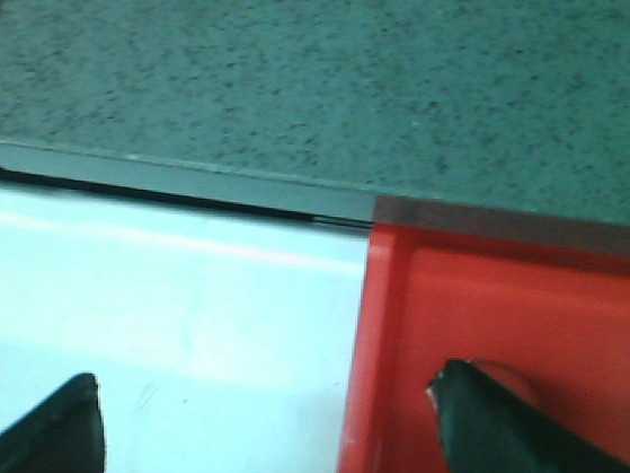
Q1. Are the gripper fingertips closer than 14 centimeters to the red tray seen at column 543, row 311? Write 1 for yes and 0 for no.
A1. 0

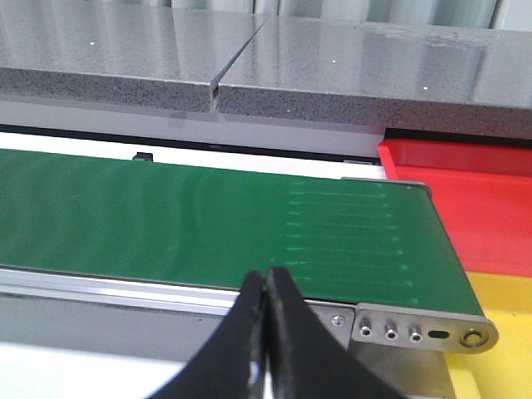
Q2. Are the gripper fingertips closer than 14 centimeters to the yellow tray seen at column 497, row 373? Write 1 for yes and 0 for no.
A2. 0

